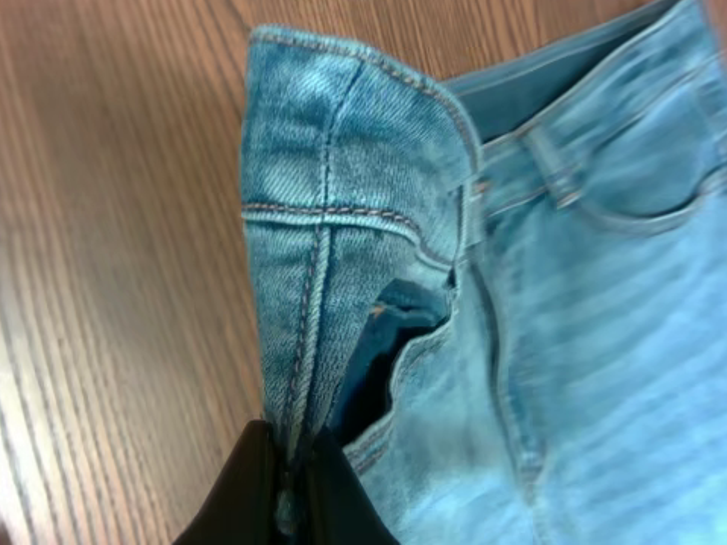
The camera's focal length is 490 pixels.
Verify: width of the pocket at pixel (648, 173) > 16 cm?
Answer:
no
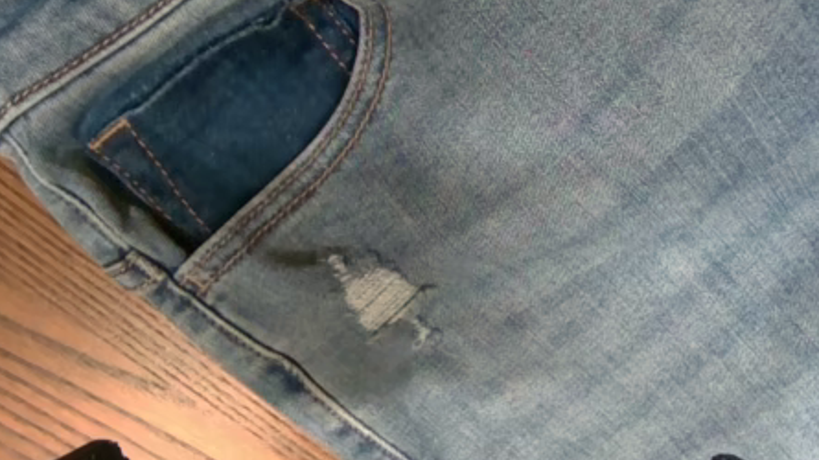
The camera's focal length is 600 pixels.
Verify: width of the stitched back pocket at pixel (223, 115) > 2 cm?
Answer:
yes
